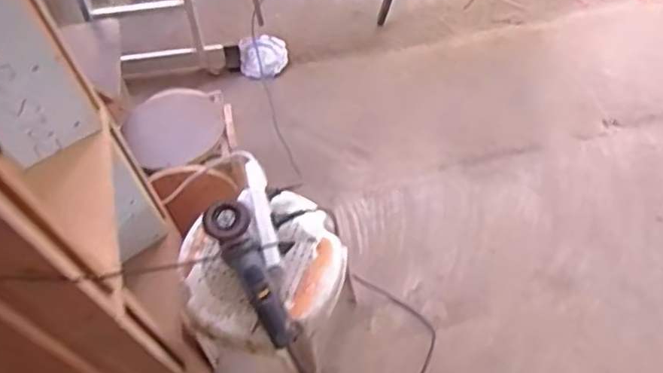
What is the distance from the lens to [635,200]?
171.0 cm

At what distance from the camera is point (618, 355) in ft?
4.93

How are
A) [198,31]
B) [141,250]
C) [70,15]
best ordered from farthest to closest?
1. [70,15]
2. [198,31]
3. [141,250]

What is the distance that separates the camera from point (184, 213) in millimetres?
1459

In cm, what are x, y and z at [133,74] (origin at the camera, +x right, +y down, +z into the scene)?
(-67.4, -37.9, 203.5)

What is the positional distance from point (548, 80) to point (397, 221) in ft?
2.60

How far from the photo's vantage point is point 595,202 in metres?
1.71

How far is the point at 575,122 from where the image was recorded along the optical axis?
6.180 ft

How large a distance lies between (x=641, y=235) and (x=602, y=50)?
2.653ft

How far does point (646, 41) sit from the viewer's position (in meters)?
2.17

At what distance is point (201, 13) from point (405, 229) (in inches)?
45.25

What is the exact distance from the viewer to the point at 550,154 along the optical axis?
1.82m

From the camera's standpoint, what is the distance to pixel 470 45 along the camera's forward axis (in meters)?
2.21

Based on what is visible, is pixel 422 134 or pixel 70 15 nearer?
pixel 422 134

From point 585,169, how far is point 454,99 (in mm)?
498

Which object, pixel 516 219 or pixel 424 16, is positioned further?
pixel 424 16

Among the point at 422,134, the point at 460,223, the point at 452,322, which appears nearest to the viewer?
the point at 452,322

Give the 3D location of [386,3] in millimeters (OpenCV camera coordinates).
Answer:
(214, -711, 2297)

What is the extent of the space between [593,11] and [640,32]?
7.81 inches

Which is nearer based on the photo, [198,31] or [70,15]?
[198,31]

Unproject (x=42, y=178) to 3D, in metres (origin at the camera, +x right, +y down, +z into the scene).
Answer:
(-0.498, -0.014, 1.037)

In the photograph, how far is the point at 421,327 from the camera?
1.55 m

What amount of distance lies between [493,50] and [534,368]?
118.8 cm
